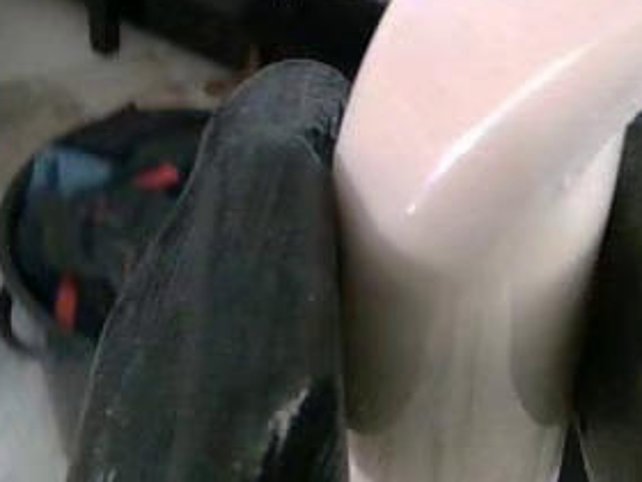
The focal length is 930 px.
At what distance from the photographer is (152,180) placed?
2.428 feet

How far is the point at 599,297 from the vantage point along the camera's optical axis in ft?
0.239

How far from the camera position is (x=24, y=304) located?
68.1cm

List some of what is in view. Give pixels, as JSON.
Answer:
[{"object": "dustpan", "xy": [560, 26]}]

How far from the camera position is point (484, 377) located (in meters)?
0.074

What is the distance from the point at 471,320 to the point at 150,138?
72.3cm

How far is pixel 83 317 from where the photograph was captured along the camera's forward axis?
0.682 metres

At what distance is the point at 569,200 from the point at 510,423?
24mm

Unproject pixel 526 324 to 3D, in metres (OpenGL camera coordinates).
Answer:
(0.015, -0.006, -0.070)

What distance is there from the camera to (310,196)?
68mm

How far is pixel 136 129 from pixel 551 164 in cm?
74.1

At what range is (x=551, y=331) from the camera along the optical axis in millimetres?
73

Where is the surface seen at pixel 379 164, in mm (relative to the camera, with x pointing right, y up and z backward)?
(4, 6, -66)

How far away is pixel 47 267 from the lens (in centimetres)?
69.8

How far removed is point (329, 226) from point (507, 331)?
0.015 metres
